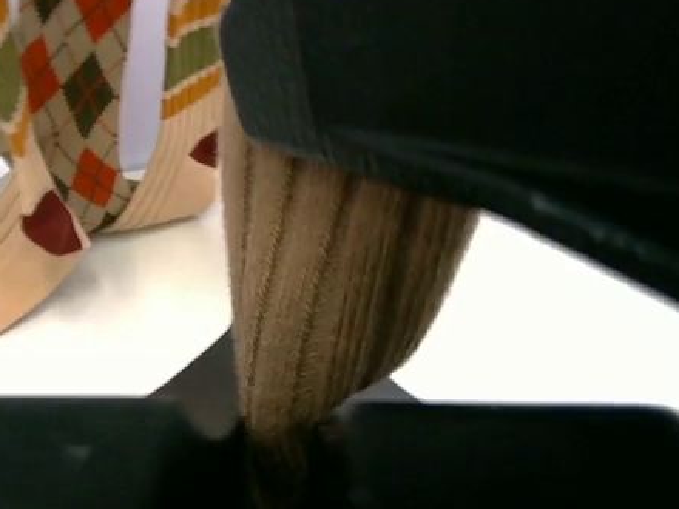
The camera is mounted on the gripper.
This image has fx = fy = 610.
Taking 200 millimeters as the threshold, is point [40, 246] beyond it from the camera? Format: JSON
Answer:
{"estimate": true}
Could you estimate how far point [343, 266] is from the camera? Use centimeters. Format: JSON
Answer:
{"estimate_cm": 6.8}
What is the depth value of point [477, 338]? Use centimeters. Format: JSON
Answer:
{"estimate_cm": 41.7}
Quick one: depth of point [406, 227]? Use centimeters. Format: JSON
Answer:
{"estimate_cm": 6.6}
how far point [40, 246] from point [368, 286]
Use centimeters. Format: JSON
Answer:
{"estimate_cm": 35.6}
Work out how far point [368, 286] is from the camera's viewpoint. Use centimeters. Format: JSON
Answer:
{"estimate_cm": 7.0}
